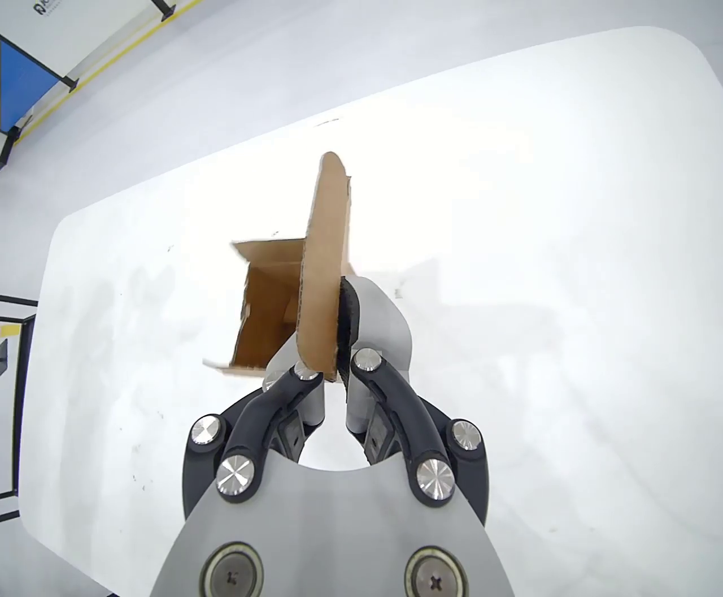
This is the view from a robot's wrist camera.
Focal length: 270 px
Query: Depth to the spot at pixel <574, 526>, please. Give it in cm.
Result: 16.9 centimeters
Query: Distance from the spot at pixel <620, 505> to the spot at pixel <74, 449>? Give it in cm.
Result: 62.3 centimeters
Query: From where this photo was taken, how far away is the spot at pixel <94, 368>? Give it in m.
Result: 0.378 meters
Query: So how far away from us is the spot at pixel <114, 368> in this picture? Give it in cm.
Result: 36.2 centimeters
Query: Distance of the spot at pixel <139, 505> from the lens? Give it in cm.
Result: 30.1 centimeters
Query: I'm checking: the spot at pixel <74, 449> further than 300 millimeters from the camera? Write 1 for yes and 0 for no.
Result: 1
